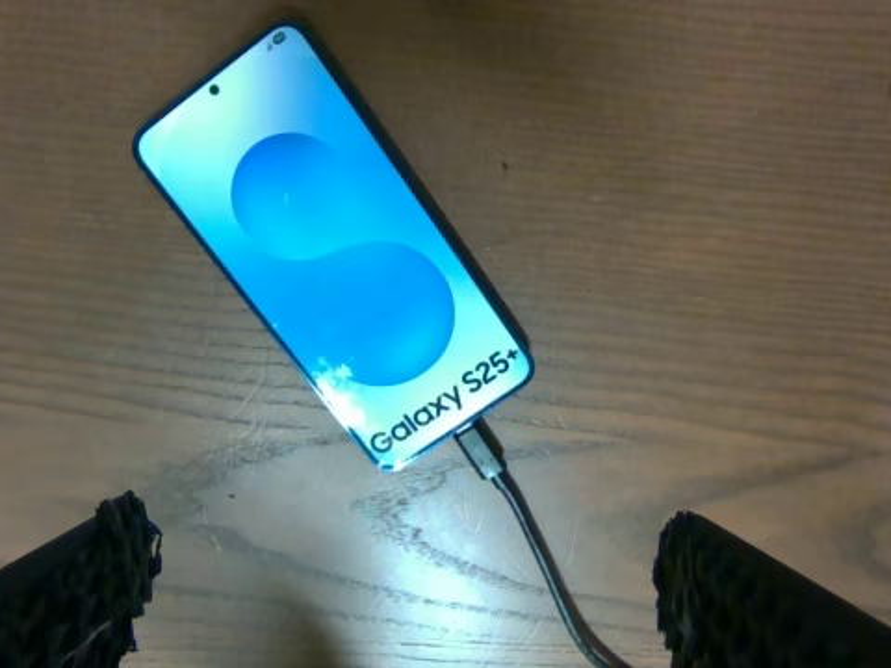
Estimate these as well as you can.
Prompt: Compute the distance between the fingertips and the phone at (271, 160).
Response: Around 157 millimetres

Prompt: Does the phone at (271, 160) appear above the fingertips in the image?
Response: Yes

